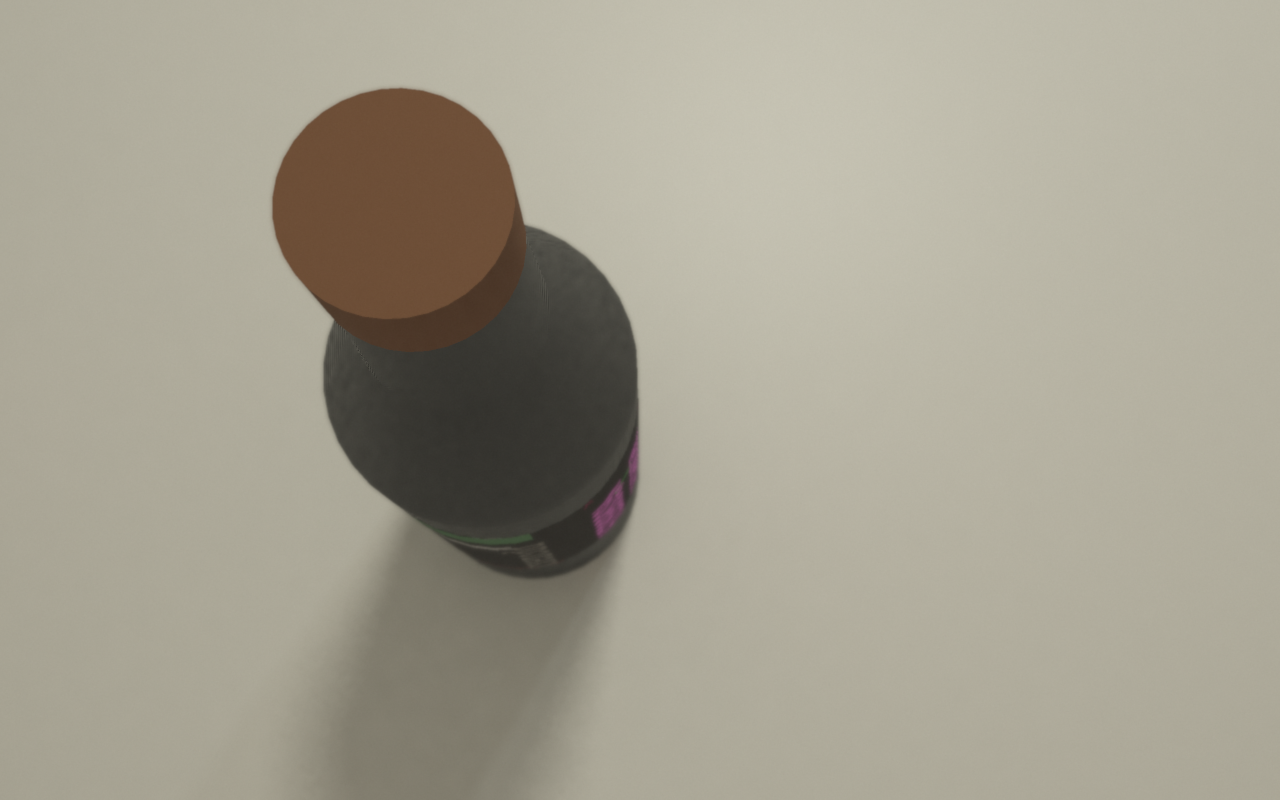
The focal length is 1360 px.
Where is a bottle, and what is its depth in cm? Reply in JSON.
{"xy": [461, 335], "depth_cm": 17.9}
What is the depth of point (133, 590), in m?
0.39
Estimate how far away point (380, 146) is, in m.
0.17
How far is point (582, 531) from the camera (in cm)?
31.2
